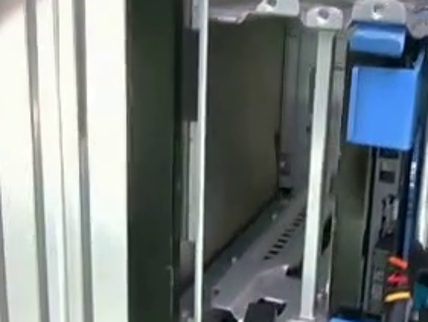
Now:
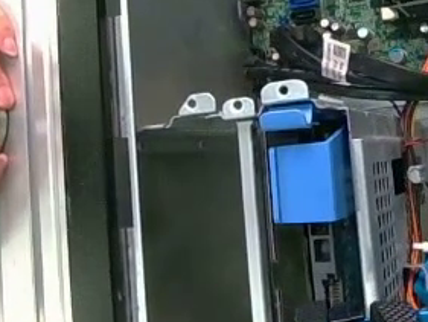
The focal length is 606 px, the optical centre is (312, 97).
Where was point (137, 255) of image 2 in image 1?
[199, 152]
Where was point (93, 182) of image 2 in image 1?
[160, 72]
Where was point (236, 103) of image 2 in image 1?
[322, 12]
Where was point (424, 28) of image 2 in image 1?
out of view
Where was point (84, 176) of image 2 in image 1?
[150, 64]
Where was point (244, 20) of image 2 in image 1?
out of view
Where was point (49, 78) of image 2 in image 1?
out of view
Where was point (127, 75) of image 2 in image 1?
out of view
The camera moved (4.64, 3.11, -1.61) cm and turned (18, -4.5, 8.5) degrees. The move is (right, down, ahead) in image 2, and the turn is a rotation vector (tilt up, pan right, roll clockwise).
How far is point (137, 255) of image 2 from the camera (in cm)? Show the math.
Same point in image 1: (199, 152)
Lens distortion: small
With the camera's turn undone = (199, 152) rotated by (-18, 4.5, -8.5) degrees = (265, 368)
Parallax in x = 265 − 137 = 128 px
Pixels from centre = 265 − 312 = -47 px
Depth = (focal length × move right − pixels from centre × move ahead) ÷ parallax = (606 × 4.64 − (-47) × (-1.61)) ÷ 128 = (2811.84 − 75.67) ÷ 128 = 2736.17 ÷ 128 = 21.4 cm
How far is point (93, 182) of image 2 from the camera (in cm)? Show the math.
Same point in image 1: (160, 72)
Lens distortion: small
With the camera's turn undone = (160, 72) rotated by (-18, 4.5, -8.5) degrees = (217, 285)
Parallax in x = 217 − 93 = 124 px
Pixels from centre = 217 − 312 = -95 px
Depth = (focal length × move right − pixels from centre × move ahead) ÷ parallax = (606 × 4.64 − (-95) × (-1.61)) ÷ 124 = (2811.84 − 152.95) ÷ 124 = 2658.89 ÷ 124 = 21.4 cm
